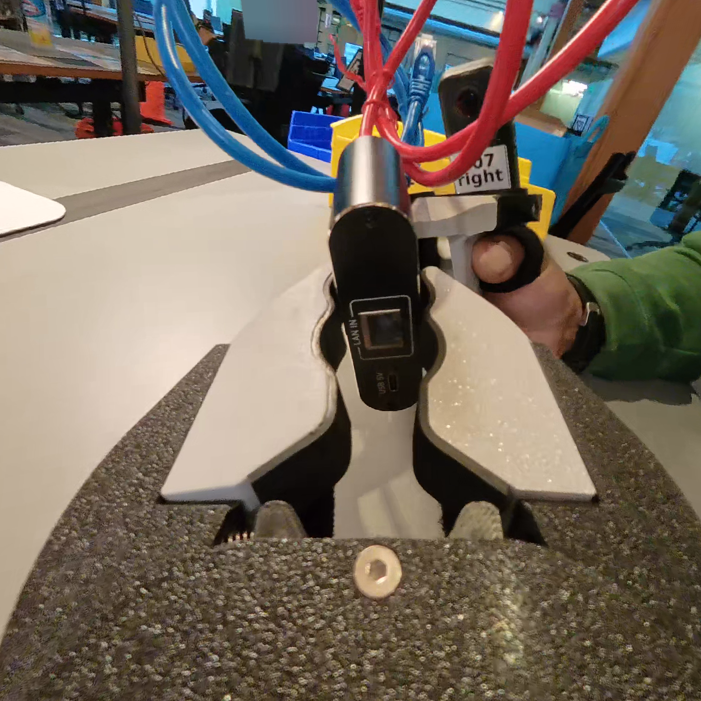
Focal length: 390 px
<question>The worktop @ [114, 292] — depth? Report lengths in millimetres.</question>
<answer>About 288 mm.</answer>
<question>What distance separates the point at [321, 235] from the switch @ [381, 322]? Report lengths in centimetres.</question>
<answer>About 35.2 cm.</answer>
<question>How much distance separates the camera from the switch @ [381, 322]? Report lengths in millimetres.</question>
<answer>About 112 mm.</answer>
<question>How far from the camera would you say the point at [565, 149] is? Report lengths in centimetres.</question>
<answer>About 77.0 cm.</answer>
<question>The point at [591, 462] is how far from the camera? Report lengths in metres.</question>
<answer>About 0.067 m.</answer>
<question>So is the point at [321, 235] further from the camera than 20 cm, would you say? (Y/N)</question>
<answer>Y.</answer>
